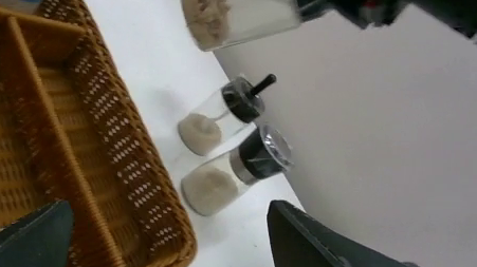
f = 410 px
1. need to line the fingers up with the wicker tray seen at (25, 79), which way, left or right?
Left
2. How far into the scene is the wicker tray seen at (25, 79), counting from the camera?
About 14.2 in
